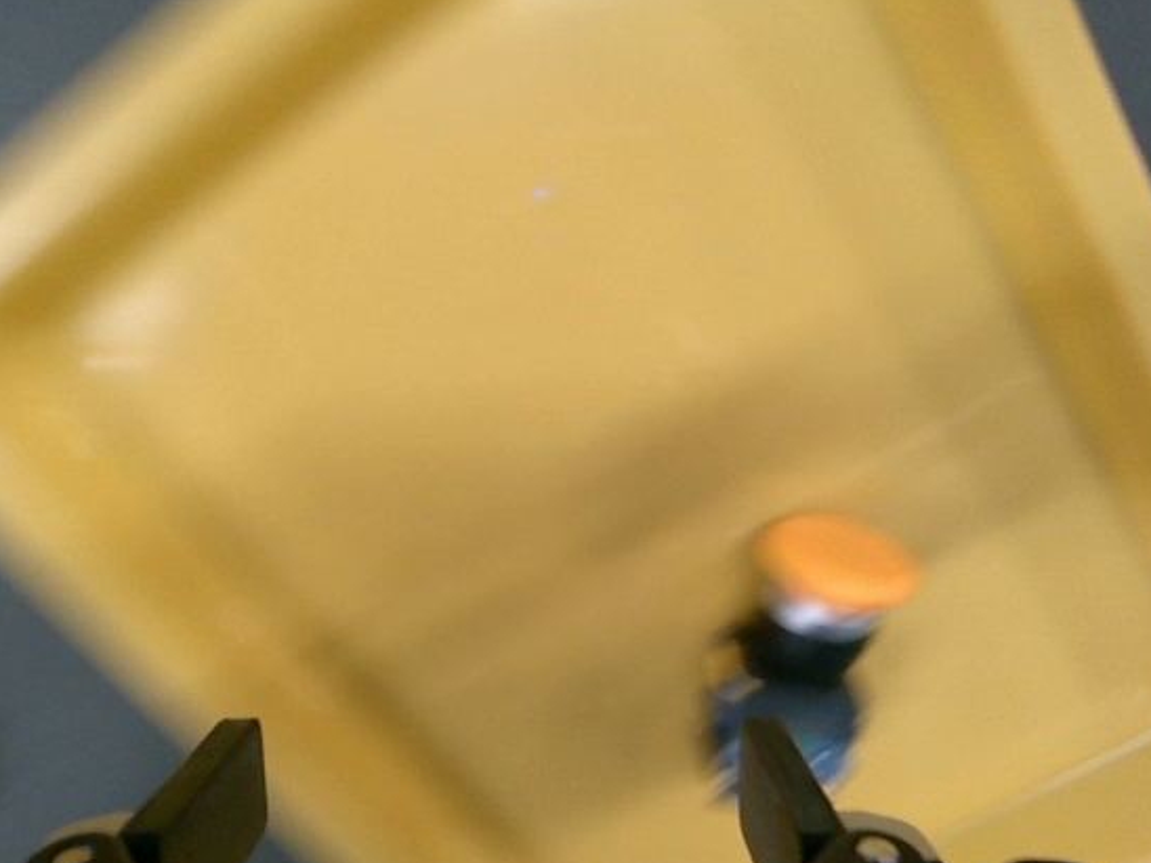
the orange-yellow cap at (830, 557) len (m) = 0.044
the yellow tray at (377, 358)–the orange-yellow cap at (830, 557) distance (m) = 0.128
